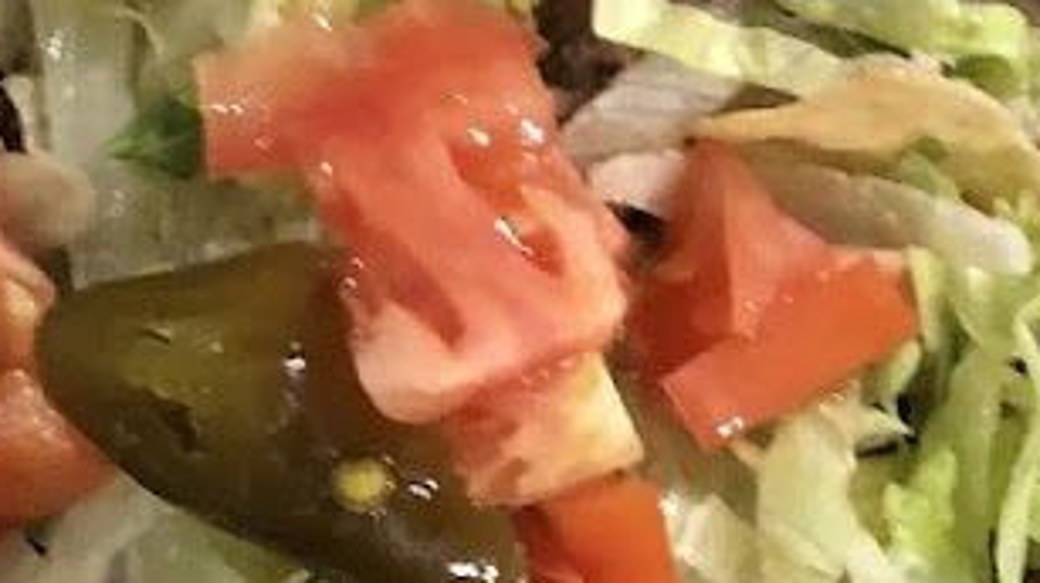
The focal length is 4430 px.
Roughly how long would you say the diced tomato seen at (428, 194) is? Reply in plain English.
Answer: Based on the photo, the length of the diced tomato seen at (428, 194) is estimated at 3.4 centimetres.
I want to know how far the sliced jalapeno seen at (272, 428) is from the diced tomato seen at (428, 194). Reply in plain English.
Answer: Taking depth into account, the sliced jalapeno seen at (272, 428) and the diced tomato seen at (428, 194) are 2.2 centimetres apart.
Width of the diced tomato seen at (428, 194) greater than 1 centimetre?
Answer: Yes.
